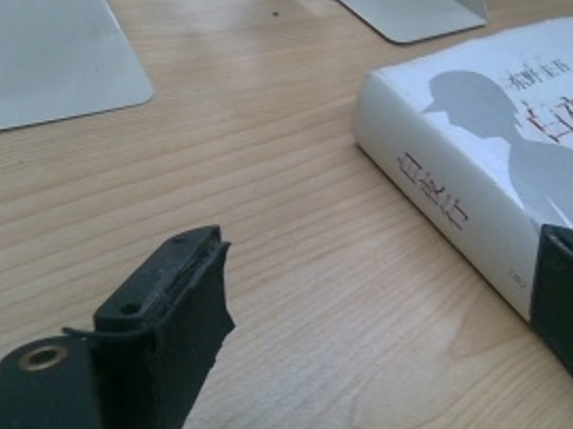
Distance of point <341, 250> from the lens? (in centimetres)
~17.7 centimetres.
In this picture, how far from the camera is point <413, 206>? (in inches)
~7.7 inches.
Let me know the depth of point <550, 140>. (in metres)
~0.169 metres.
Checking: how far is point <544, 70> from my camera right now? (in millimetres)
~198 millimetres.
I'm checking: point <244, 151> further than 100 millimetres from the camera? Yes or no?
Yes.
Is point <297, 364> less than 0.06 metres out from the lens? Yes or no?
No.
